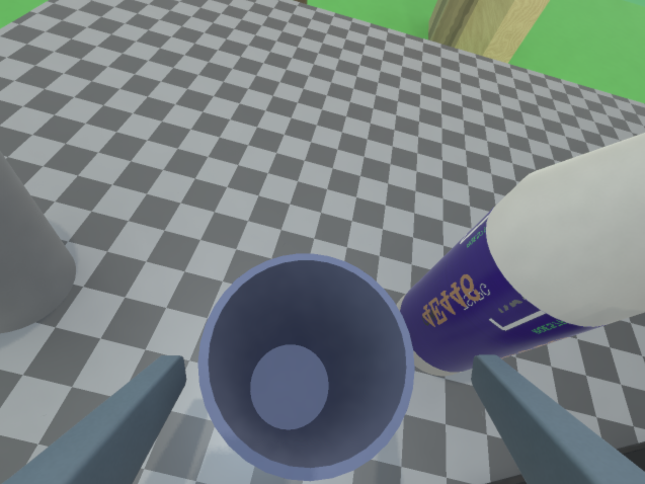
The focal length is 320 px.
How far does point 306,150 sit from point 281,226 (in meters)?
0.089

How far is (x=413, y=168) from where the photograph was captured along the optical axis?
30.4cm

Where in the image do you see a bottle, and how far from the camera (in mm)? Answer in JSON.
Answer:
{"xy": [539, 263], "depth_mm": 105}

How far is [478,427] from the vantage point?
19.1 cm

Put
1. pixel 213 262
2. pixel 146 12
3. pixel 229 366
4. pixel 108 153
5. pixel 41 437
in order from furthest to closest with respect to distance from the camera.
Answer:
pixel 146 12
pixel 108 153
pixel 213 262
pixel 41 437
pixel 229 366

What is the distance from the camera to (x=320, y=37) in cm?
40.3

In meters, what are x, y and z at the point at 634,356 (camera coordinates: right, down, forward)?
(0.233, 0.086, 0.236)

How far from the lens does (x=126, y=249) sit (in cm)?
21.2

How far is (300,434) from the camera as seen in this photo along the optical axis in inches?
5.92

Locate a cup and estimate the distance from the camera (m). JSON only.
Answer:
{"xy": [306, 367], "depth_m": 0.189}

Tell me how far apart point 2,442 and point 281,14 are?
19.21 inches

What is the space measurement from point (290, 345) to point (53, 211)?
0.188 m

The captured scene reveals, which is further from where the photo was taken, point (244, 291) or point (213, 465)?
point (213, 465)

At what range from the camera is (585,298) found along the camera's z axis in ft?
0.329

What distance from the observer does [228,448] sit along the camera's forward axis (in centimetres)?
16.5

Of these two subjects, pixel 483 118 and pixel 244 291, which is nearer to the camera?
pixel 244 291

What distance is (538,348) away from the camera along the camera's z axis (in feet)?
0.741

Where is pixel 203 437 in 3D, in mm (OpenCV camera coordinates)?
(-63, 103, 166)

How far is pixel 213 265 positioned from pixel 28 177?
15.1cm
